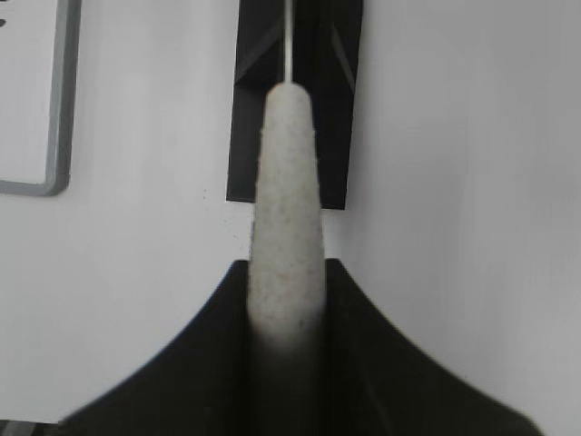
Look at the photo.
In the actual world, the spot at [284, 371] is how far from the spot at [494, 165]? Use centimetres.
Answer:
Somewhere around 25.2 cm.
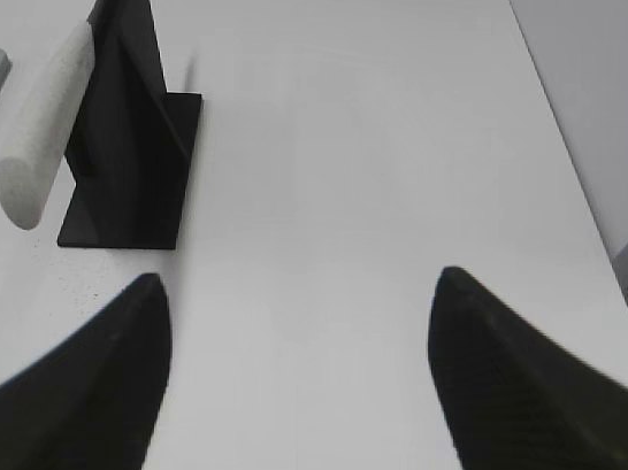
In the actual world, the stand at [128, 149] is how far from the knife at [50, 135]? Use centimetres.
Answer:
Somewhere around 11.0 cm.
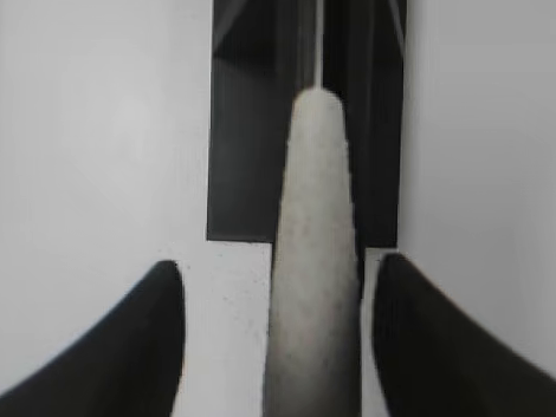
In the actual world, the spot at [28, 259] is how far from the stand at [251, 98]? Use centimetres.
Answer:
Somewhere around 11.1 cm.
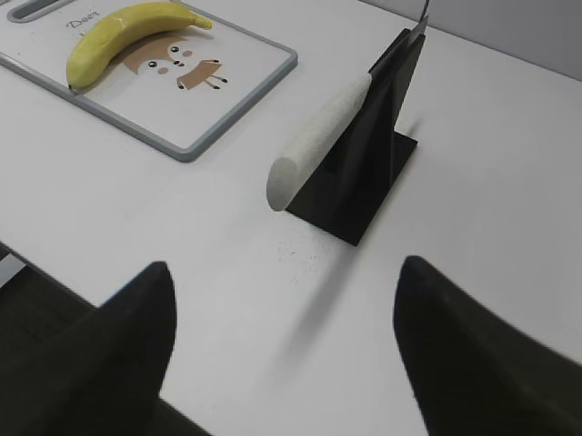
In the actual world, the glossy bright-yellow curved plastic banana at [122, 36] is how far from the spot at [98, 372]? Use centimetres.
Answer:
Somewhere around 49.9 cm.
